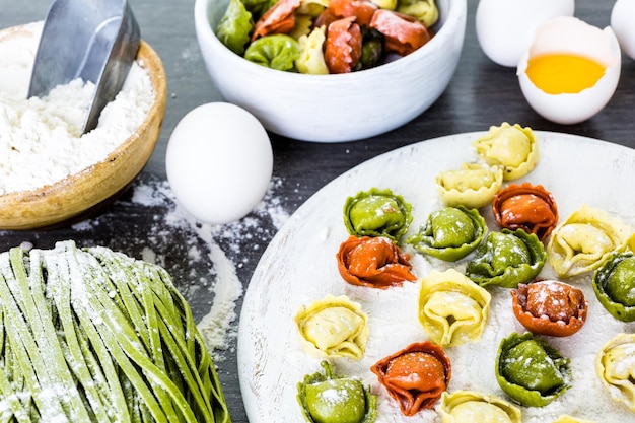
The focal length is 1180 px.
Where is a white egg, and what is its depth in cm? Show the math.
Position in the image: (219, 162)
Edge pixels: (218, 223), (219, 102)
Apparent span = √((219 - 218)² + (223 - 102)²) = 121 px
Real span ≈ 5.3 cm
Distance from the camera = focal length · real span / apparent span = 1180 · 5.3 / 121 = 51.7 cm
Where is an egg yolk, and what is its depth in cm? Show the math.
Position in the image: (564, 73)
Edge pixels: (526, 72), (604, 73)
Apparent span = √((604 - 526)² + (73 - 72)²) = 78 px
Real span ≈ 3.6 cm
Distance from the camera = focal length · real span / apparent span = 1180 · 3.6 / 78 = 54.5 cm
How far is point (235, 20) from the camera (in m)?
0.544
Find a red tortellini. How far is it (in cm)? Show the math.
Position in the image: (415, 375)
Edge pixels: (386, 389), (449, 360)
Apparent span = √((449 - 386)² + (389 - 360)²) = 69 px
Real span ≈ 2.6 cm
Distance from the camera = focal length · real span / apparent span = 1180 · 2.6 / 69 = 44.5 cm
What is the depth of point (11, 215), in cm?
49.3
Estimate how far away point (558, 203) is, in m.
0.507
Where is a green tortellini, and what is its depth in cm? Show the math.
Position in the image: (507, 259)
Edge pixels: (466, 272), (544, 248)
Apparent span = √((544 - 466)² + (272 - 248)²) = 82 px
Real span ≈ 3.3 cm
Distance from the camera = focal length · real span / apparent span = 1180 · 3.3 / 82 = 47.5 cm
